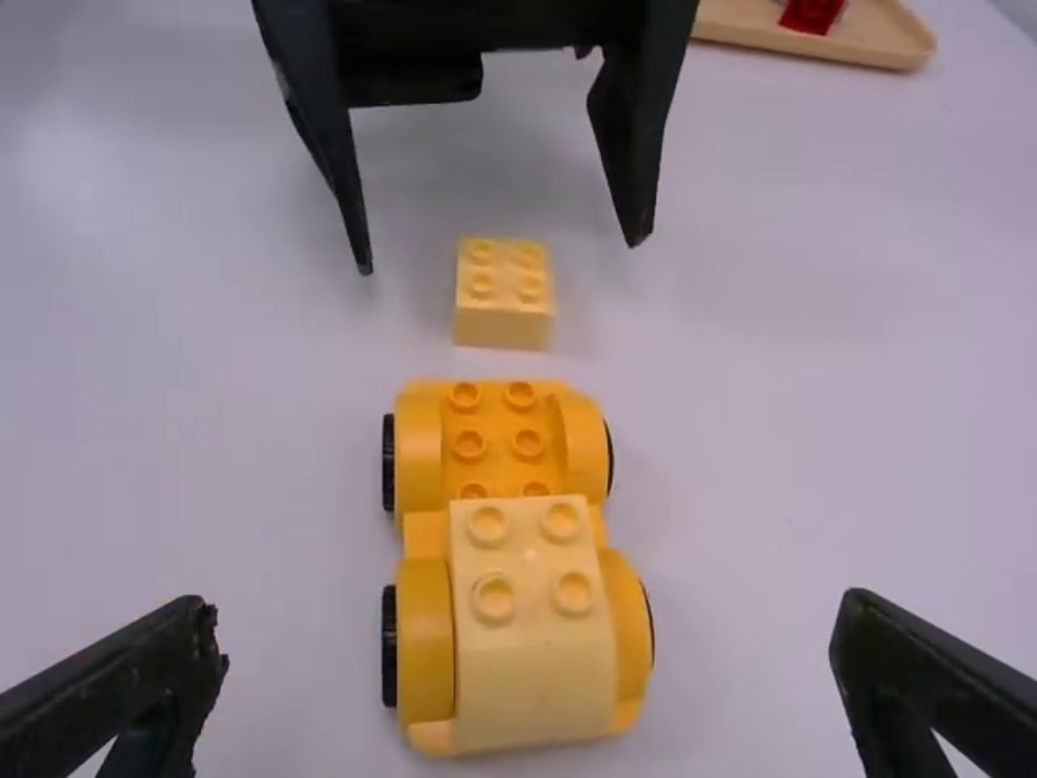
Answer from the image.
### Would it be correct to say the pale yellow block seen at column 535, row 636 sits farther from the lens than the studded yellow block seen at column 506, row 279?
no

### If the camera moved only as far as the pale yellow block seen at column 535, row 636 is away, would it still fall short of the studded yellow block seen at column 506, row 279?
yes

